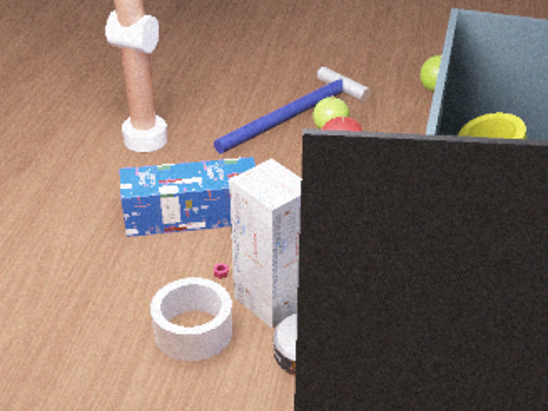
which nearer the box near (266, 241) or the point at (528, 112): the box near (266, 241)
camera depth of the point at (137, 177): 118 centimeters
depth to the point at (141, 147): 134 centimeters
